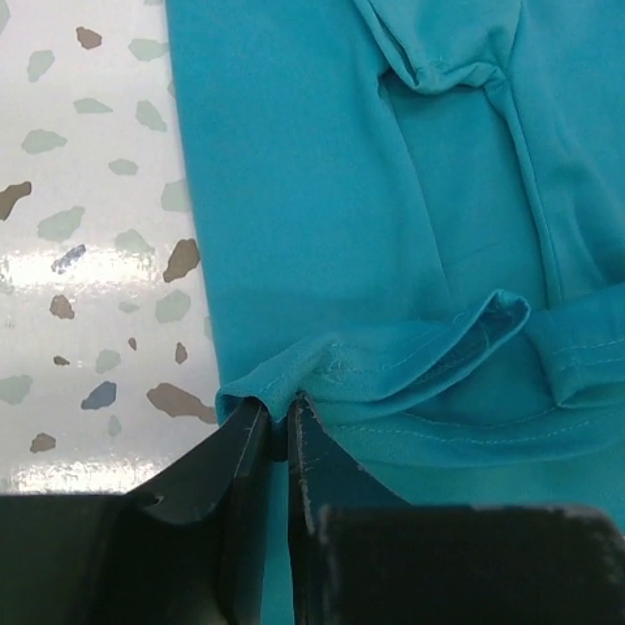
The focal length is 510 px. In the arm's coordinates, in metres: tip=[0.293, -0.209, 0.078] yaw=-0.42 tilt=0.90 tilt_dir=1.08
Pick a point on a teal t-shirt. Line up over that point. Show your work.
Teal t-shirt: at (449, 218)
Going straight down, the gripper lands at: (274, 384)
Gap right in the image ≈ 0.076 m
Gap up in the image ≈ 0.071 m
Image right, in the arm's axes = (cos(yaw), sin(yaw)) = (cos(-0.42), sin(-0.42)) = (0.913, -0.408)
Image up, in the arm's axes = (-sin(yaw), cos(yaw)) = (0.408, 0.913)
Move = gap right * image right + gap up * image up = 0.076 * (0.913, -0.408) + 0.071 * (0.408, 0.913) = (0.098, 0.034) m
New position = tip + move = (0.293, -0.209) + (0.098, 0.034) = (0.391, -0.175) m
Distance to move = sqrt(0.098^2 + 0.034^2) = 0.104 m
Lined up before moving (within 0.02 m)? 0.104 >= 0.02, so no
